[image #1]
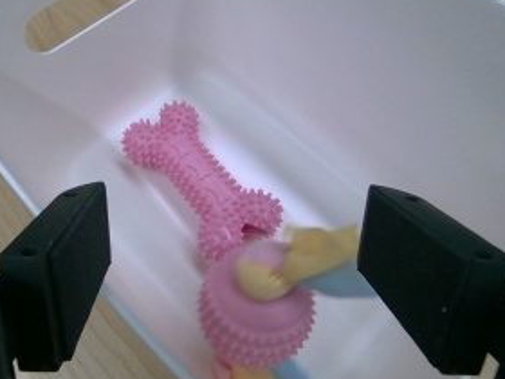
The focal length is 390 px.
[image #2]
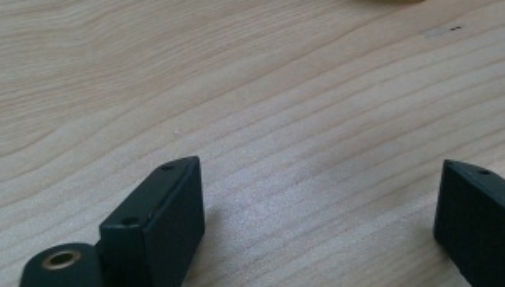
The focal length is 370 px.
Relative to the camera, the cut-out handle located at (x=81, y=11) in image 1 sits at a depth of 33.5 cm.
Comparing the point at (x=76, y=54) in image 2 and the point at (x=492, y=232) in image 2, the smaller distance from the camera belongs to the point at (x=492, y=232) in image 2.
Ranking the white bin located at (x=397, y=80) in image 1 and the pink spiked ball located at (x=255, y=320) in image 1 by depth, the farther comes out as the white bin.
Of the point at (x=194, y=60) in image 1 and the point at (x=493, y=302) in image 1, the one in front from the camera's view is the point at (x=493, y=302) in image 1.
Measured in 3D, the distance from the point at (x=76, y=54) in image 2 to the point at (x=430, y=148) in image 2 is 13.4 cm.
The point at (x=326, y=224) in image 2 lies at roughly 10.5 cm from the camera.
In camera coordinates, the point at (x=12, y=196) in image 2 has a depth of 11.6 cm.
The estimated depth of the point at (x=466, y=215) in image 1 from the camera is 23.4 cm.
